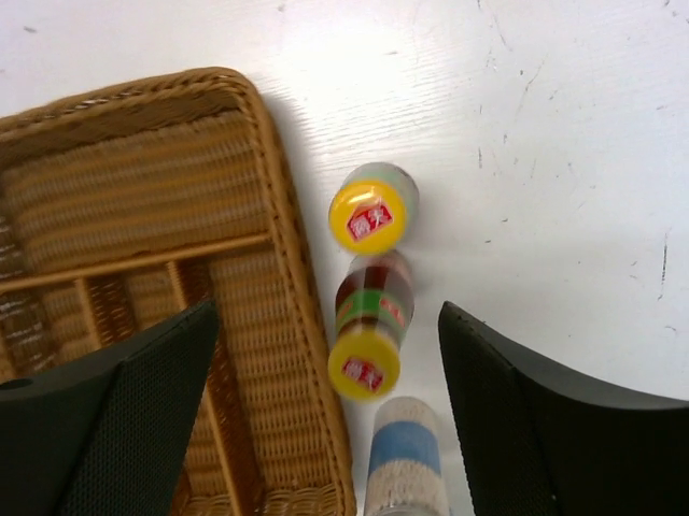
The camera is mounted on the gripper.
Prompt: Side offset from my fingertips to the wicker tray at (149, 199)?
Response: Left by 17.1 cm.

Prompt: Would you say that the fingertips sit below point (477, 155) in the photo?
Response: Yes.

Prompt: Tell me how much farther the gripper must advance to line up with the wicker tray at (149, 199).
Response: 20.1 cm.

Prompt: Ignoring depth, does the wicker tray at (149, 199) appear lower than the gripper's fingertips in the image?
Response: No.

